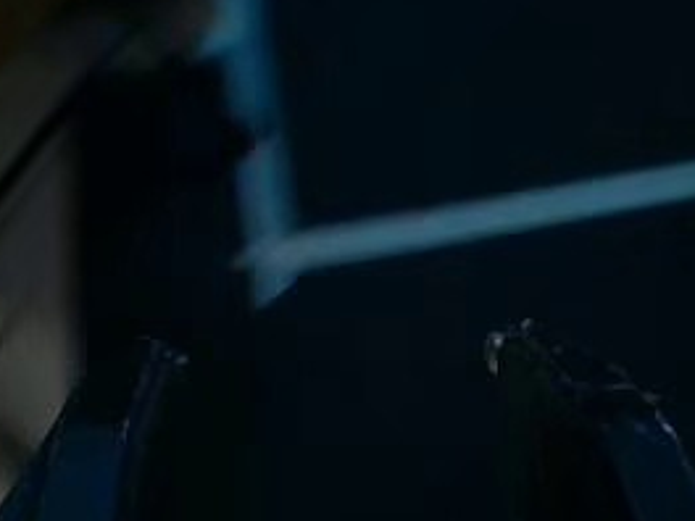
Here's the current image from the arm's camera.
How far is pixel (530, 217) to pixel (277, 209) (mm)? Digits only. 218
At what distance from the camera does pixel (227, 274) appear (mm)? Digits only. 927
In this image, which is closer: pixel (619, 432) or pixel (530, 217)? pixel (619, 432)
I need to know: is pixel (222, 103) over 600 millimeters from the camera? yes
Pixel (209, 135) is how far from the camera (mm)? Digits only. 1017
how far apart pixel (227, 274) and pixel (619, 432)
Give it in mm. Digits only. 853
